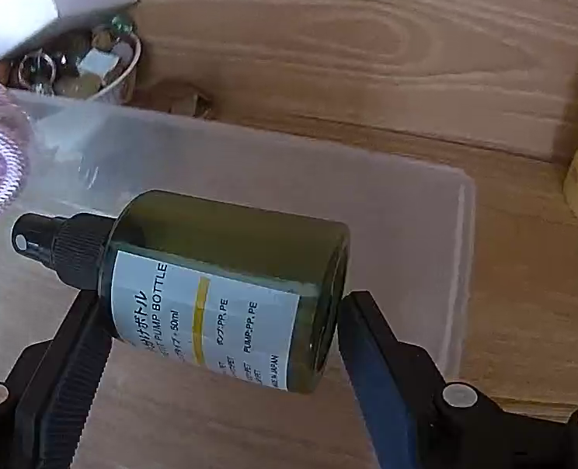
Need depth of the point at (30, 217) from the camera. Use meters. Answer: 0.123 meters
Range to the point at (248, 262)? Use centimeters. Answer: 9.6 centimeters
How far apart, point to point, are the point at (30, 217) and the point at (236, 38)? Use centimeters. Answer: 18.5 centimeters
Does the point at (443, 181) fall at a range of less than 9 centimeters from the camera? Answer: no
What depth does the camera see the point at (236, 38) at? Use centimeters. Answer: 26.4 centimeters
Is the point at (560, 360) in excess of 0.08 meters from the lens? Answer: yes
